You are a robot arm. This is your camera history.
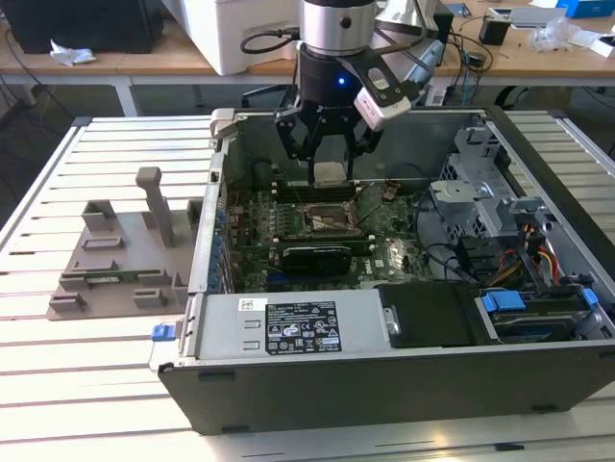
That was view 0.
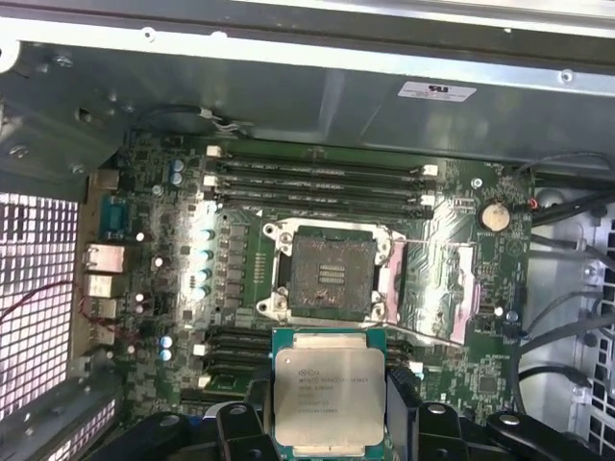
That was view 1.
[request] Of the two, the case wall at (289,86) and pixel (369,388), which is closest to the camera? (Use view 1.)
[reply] Pixel (369,388), I think.
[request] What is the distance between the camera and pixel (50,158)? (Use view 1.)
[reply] It's 18.0 cm away.
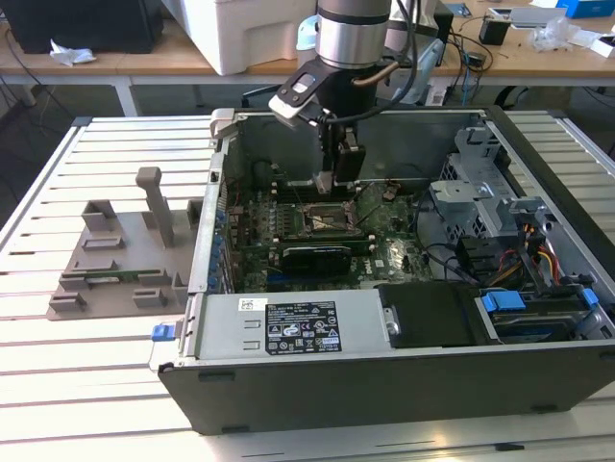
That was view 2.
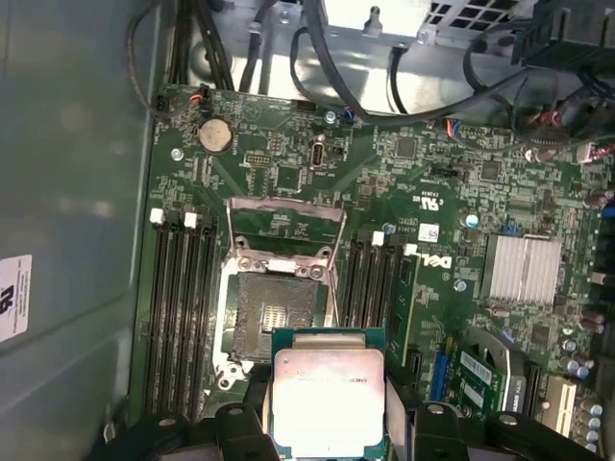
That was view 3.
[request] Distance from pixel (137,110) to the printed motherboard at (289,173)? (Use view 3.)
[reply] Looks like 9.7 cm.
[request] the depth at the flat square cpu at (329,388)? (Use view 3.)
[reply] About 14.2 cm.
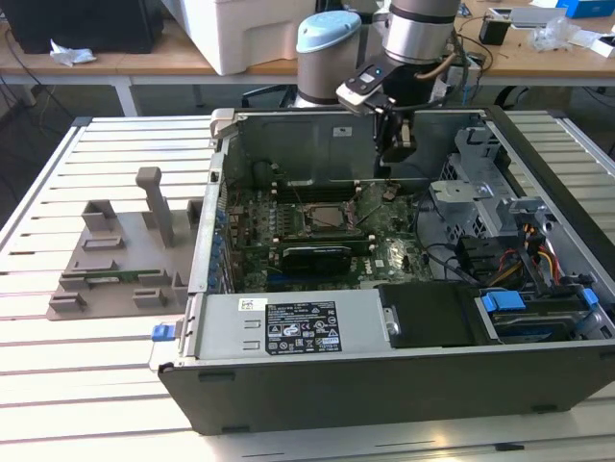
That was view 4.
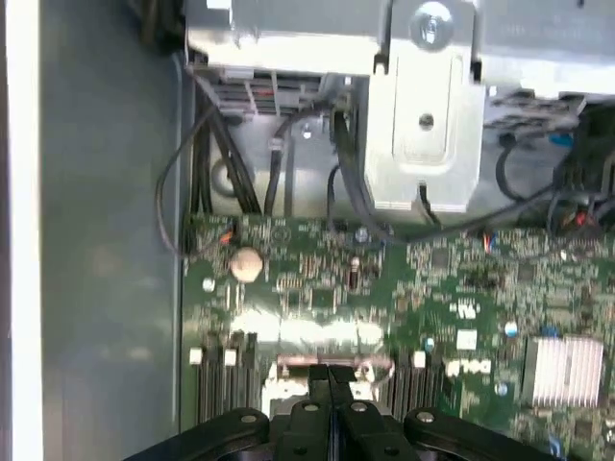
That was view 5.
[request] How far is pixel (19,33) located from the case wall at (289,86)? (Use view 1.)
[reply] ~10.0 cm
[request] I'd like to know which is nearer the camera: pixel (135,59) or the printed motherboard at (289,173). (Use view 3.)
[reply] It looks like pixel (135,59) is nearer.
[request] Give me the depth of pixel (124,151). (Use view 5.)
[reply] The depth is 15.6 cm.
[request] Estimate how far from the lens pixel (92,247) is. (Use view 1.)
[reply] Looks like 24.3 cm.
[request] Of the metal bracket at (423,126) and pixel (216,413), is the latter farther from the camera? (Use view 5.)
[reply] Yep.
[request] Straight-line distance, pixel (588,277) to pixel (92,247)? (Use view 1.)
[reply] That's roughly 36.0 cm.
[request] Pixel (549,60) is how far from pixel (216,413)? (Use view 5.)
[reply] It's about 26.4 cm.
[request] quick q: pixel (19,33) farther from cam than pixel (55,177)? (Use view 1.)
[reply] Nope.
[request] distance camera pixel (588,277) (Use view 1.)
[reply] About 29.1 cm.
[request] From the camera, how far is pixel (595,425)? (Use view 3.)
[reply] Close to 25.5 cm.
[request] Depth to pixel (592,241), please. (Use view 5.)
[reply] It's roughly 24.9 cm from the lens.
